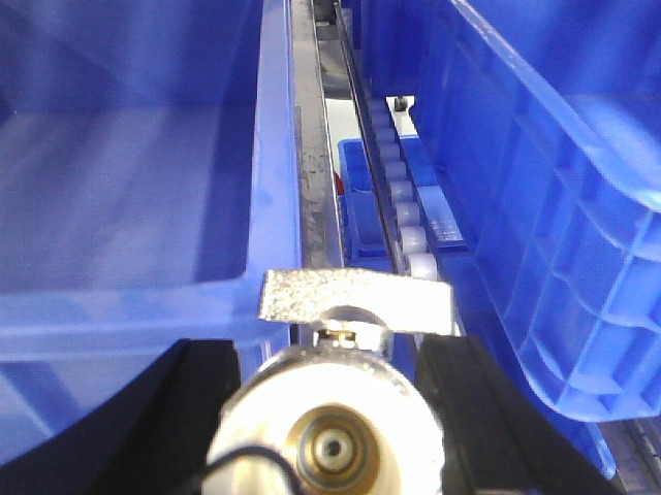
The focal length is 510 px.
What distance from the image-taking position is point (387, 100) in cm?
62.2

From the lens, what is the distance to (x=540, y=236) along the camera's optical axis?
29.5 centimetres

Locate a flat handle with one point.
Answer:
(356, 301)

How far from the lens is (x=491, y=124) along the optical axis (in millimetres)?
357

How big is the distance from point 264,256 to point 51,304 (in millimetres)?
69

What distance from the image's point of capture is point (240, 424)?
3.43 inches

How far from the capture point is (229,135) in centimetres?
54.7

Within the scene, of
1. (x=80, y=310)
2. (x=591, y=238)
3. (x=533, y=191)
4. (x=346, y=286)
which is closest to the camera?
(x=346, y=286)

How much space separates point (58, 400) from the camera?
19.6 cm

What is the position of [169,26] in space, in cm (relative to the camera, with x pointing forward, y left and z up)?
(54.7, 15.8, 21.1)

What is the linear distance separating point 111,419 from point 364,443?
0.135 feet

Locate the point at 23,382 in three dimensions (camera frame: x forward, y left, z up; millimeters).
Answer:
(183, 105, -56)

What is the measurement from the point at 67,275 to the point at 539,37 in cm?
55.7

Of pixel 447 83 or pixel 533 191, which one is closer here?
pixel 533 191

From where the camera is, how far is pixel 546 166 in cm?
27.4

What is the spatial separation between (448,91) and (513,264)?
0.601ft

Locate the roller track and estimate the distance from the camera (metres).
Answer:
(398,201), 0.496 metres

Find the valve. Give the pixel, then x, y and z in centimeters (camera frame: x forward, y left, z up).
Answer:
(331,449), at (8.8, -0.2, -3.9)

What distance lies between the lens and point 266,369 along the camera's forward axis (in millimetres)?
94

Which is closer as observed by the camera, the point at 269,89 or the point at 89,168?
the point at 269,89
